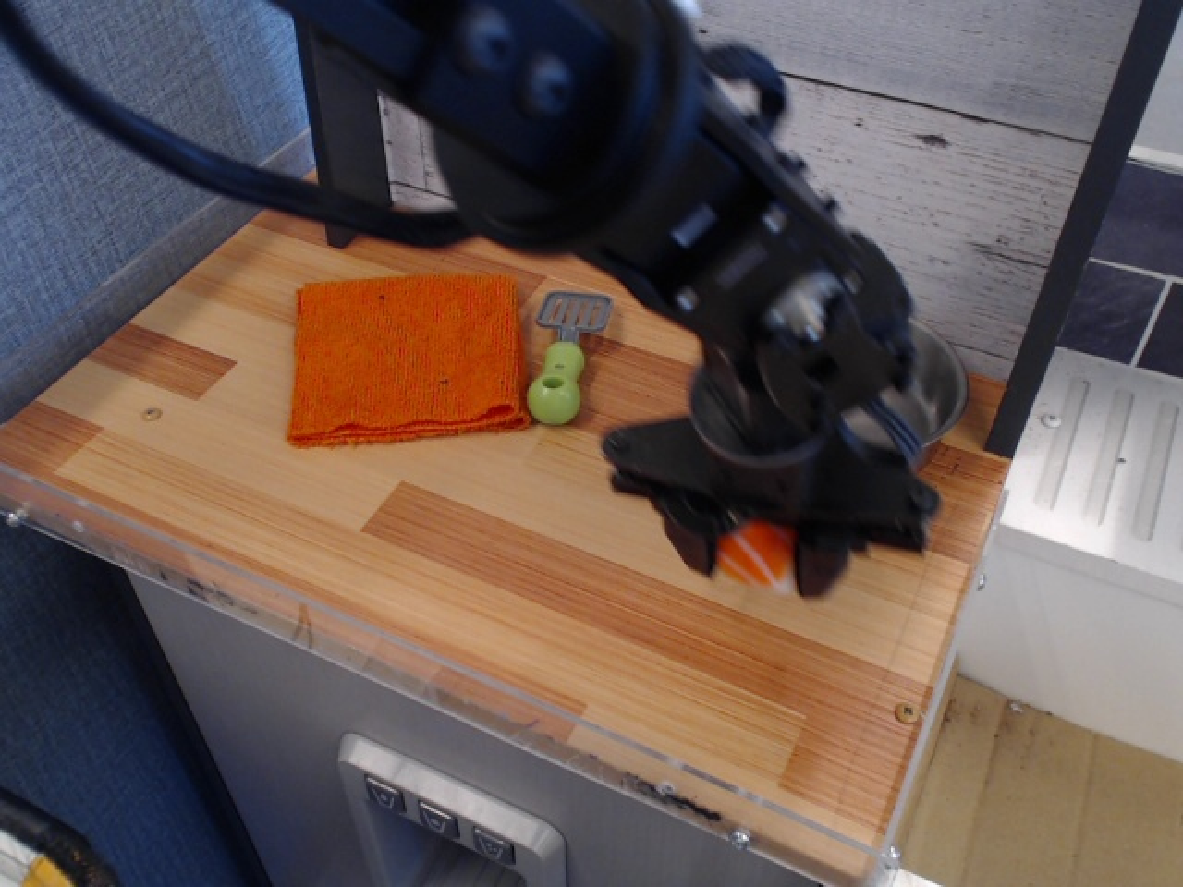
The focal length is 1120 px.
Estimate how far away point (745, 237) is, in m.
0.21
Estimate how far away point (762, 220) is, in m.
0.21
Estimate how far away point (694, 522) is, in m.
0.35
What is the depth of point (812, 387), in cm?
25.9
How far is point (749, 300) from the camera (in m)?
0.23
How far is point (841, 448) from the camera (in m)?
0.34
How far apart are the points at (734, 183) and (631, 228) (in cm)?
2.4
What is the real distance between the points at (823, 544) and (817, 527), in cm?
0.7
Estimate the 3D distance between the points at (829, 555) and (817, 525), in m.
0.01
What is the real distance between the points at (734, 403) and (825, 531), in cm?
7.6
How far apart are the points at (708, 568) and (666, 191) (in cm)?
21.4
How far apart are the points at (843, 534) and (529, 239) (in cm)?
19.5
